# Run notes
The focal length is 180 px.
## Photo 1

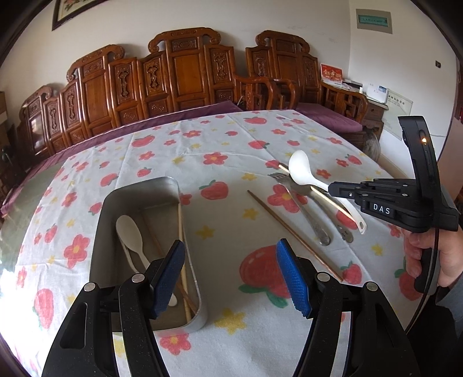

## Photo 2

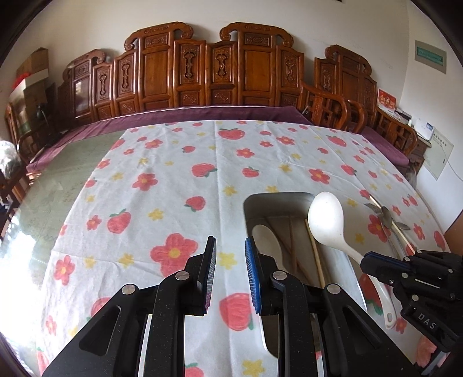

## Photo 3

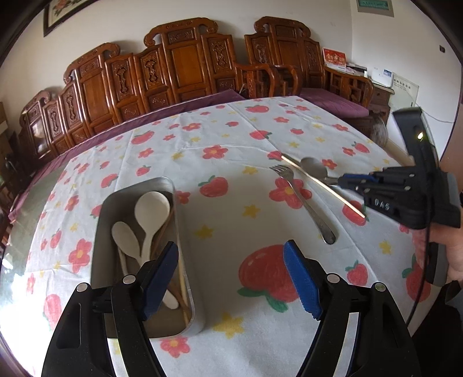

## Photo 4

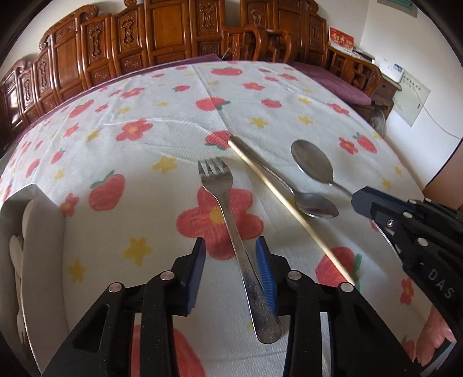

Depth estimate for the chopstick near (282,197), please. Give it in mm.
156
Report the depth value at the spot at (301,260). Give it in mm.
128
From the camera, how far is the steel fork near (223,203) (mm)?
148
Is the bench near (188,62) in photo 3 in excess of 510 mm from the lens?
yes
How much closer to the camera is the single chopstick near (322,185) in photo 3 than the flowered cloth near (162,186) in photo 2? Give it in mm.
56
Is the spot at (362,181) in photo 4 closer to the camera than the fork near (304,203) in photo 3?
yes
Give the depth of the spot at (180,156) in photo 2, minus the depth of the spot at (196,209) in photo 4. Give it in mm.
259
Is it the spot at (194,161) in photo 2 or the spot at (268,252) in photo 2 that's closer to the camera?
spot at (268,252) in photo 2
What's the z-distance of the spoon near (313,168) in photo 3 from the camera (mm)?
272
